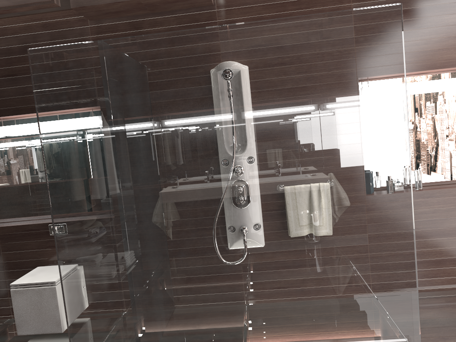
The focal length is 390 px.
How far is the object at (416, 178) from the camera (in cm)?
314.9
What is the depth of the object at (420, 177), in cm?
316.6
